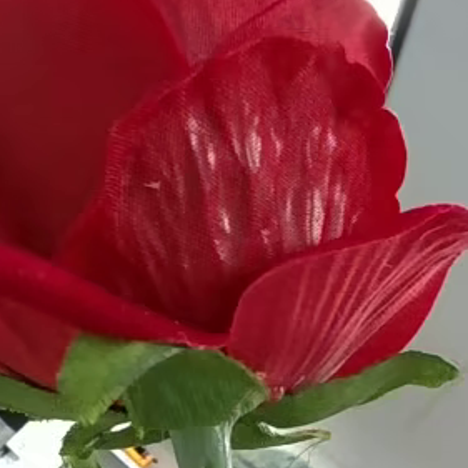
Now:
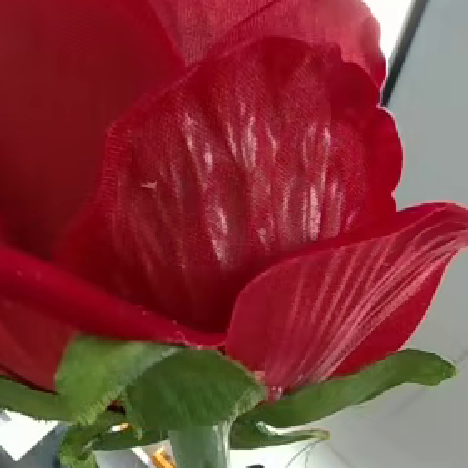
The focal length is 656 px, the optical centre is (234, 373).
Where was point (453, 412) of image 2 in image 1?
[461, 424]
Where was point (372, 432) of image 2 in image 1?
[381, 448]
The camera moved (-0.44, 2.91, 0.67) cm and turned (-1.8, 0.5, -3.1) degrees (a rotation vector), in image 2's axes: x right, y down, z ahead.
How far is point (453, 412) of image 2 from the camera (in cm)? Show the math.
Match in image 1: (461, 424)
Lens distortion: small
Without the rotation = (461, 424) rotated by (1.8, -0.5, 3.1) degrees = (452, 415)
Shift in y = 415 - 412 = 3 px, too small to triangulate
Depth by eye ≈ 410.7 cm
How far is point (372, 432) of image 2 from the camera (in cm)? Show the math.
Match in image 1: (381, 448)
Lens distortion: small
Without the rotation = (381, 448) rotated by (1.8, -0.5, 3.1) degrees = (371, 435)
Shift in y = 435 - 432 = 3 px, too small to triangulate
Depth by eye ≈ 533.7 cm
